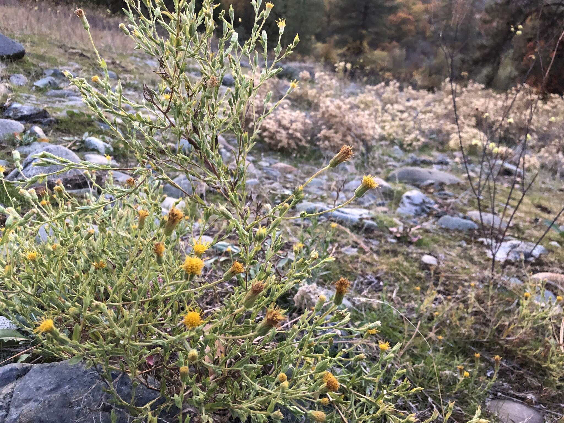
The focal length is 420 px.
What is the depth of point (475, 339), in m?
1.544
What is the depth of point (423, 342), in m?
1.501
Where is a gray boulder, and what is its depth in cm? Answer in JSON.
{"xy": [64, 176], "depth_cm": 179.6}
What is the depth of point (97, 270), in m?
1.066
